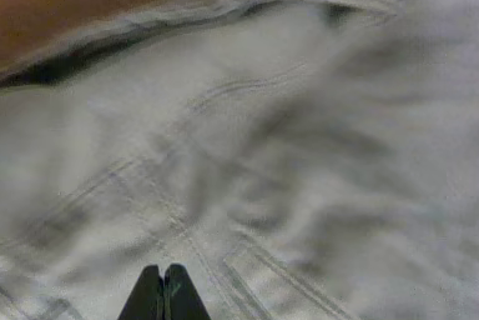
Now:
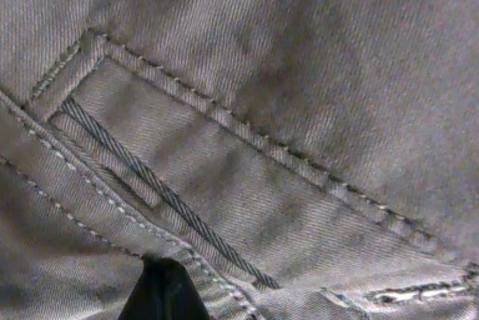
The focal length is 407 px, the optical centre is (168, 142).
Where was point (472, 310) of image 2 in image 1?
out of view
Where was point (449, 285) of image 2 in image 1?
out of view
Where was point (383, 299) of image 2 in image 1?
out of view
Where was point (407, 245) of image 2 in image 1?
out of view
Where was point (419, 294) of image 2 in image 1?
out of view
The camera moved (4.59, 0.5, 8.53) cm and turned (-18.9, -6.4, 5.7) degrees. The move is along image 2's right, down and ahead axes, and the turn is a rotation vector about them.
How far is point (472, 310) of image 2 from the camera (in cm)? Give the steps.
In image 1: out of view, so can't triangulate
Estimated depth ≈ 8.8 cm
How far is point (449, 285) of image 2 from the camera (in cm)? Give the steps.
In image 1: out of view, so can't triangulate
Estimated depth ≈ 8.6 cm
